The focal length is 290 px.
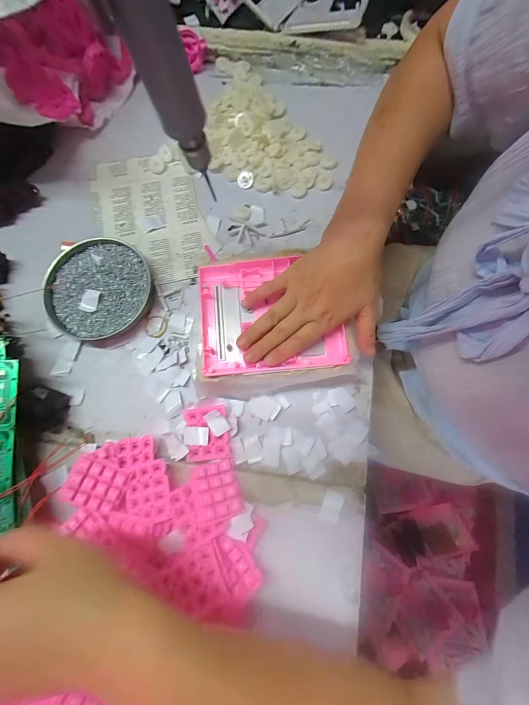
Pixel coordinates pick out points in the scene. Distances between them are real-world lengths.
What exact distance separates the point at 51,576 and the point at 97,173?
1.606 ft

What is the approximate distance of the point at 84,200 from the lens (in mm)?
422

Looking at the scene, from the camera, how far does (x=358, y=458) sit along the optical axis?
0.336 meters

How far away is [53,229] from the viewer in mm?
419

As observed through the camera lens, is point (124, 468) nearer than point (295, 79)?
Yes

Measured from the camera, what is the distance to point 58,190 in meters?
0.420

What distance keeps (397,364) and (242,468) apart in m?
0.268

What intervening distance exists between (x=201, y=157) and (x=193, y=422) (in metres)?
0.266

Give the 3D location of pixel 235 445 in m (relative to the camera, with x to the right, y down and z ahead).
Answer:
(-0.034, 0.111, 0.342)

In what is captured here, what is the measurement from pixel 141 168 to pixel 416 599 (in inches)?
47.18

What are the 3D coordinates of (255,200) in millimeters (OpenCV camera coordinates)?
(-12, -216, 408)

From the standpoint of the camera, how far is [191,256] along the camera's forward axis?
0.393 meters

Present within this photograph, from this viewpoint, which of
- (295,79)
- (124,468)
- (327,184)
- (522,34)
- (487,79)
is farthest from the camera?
(295,79)

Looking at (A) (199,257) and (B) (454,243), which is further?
(A) (199,257)

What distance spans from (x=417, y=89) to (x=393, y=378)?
0.326 m

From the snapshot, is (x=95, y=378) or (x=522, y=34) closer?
(x=522, y=34)

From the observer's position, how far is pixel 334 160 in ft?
1.362

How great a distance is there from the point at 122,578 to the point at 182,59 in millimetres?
341

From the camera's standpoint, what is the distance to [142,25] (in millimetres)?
163

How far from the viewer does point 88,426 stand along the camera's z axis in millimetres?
352

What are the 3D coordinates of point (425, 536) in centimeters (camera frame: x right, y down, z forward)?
(47.2, 54.2, 84.5)

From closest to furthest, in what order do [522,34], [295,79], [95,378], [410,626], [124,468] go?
[522,34]
[124,468]
[95,378]
[295,79]
[410,626]

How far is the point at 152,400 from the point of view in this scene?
355mm
